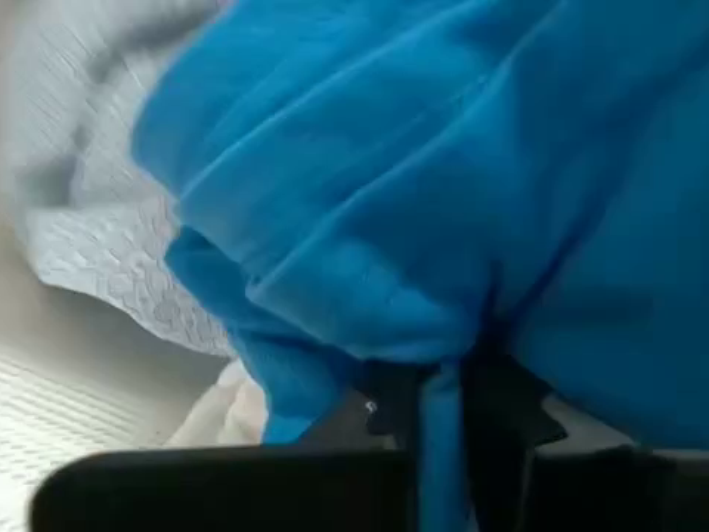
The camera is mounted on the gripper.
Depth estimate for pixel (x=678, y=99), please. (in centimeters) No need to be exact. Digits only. 8
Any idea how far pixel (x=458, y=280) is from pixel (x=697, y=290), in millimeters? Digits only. 42
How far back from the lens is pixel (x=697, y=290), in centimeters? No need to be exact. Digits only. 8
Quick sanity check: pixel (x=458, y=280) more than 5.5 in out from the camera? No.
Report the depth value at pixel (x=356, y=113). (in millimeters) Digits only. 90
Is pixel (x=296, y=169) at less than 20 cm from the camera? Yes.
